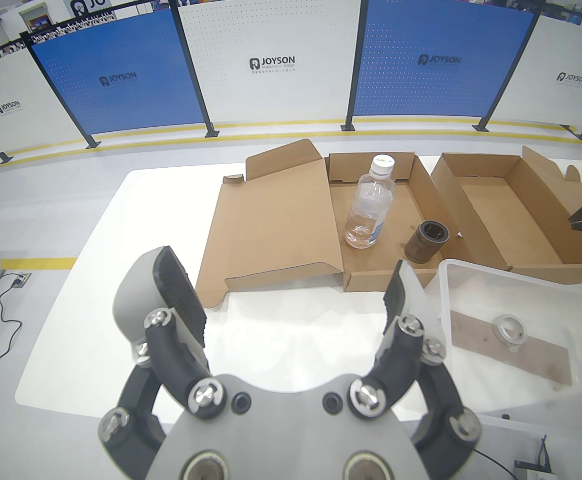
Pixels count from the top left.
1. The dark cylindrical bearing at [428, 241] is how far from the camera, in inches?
approximately 14.3in
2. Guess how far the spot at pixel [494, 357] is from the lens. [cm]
approximately 31.2cm
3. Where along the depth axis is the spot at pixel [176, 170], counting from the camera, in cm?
approximately 62.4cm
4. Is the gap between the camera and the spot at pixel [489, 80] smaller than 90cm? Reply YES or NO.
NO
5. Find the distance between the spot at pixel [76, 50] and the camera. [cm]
approximately 169.9cm
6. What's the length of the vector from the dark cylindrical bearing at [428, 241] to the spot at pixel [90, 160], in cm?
approximately 308.1cm
